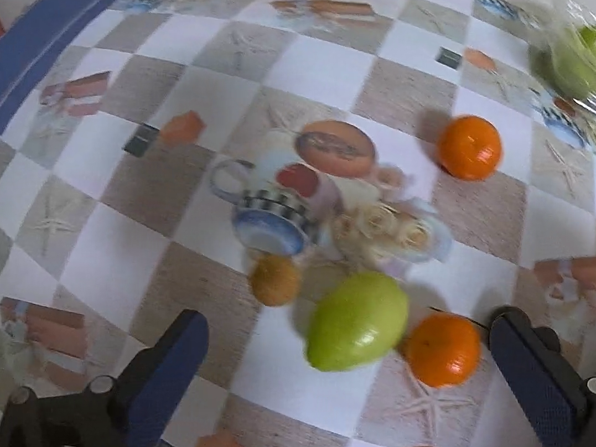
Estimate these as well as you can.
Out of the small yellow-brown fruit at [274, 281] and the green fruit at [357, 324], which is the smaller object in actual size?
small yellow-brown fruit

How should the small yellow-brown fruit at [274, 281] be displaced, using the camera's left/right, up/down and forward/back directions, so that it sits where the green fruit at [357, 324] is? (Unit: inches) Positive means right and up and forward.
+1.5, -0.6, -0.7

